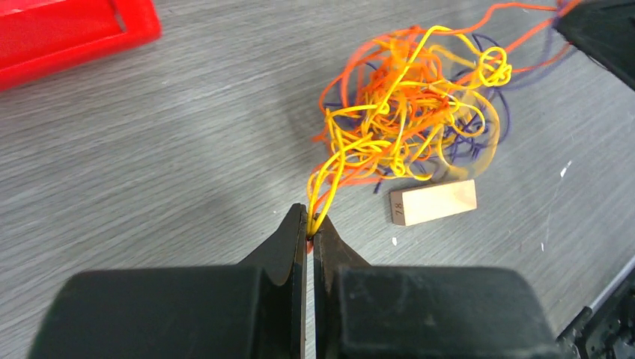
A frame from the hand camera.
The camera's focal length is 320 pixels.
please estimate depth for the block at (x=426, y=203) Roughly 23.7 cm.
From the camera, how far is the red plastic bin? I'd say 12.6 cm.
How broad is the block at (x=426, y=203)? Looks like 2.5 cm.
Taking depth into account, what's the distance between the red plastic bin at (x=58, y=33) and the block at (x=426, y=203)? approx 22.6 cm
